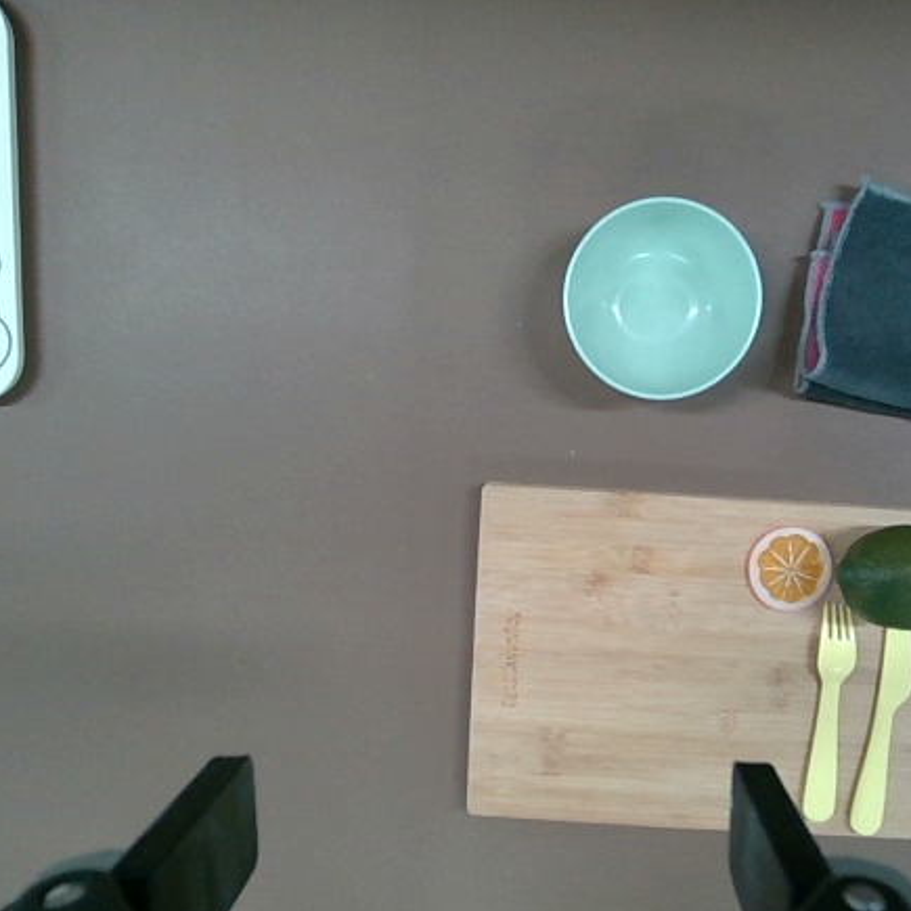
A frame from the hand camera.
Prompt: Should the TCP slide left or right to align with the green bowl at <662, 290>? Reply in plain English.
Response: Aligning the TCP with the green bowl at <662, 290> requires a shift to the right.

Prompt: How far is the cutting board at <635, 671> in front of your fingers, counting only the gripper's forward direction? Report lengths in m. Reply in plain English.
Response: Only counting the approach direction, the cutting board at <635, 671> is forward of the fingertip plane by 0.385 m.

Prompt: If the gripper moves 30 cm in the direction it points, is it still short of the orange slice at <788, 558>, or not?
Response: yes

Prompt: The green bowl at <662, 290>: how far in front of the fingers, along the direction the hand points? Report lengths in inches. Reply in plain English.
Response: The remaining forward travel before the fingers are even with the green bowl at <662, 290> is 14.9 in.

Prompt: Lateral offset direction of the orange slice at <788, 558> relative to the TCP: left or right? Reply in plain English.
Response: From the hand's current position, the orange slice at <788, 558> is to the right.

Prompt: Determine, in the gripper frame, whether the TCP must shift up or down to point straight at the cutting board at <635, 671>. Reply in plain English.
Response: To aim directly at the cutting board at <635, 671>, the end effector must shift, in its own frame, down.

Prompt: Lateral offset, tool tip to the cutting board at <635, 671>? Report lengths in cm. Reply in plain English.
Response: The TCP must translate sideways to align with the cutting board at <635, 671>, by 7.1 cm to the right.

